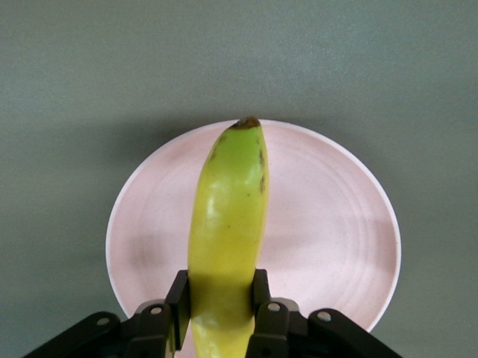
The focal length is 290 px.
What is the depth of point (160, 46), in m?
0.183
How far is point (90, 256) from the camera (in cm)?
22.8
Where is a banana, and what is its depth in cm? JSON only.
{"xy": [228, 215], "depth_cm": 12.5}
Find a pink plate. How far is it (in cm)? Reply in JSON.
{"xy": [322, 224], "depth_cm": 20.4}
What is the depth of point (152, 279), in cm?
21.6
